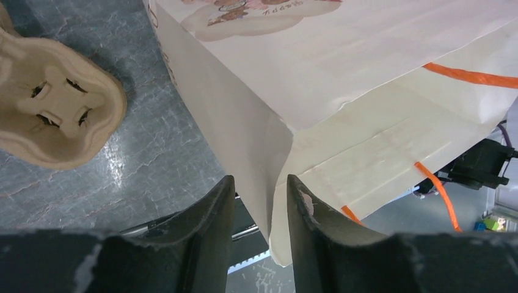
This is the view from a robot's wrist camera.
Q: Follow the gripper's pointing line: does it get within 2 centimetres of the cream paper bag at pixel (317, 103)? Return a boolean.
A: False
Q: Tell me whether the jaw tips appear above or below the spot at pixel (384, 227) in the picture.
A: Above
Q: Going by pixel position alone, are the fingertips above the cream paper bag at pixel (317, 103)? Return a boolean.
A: False
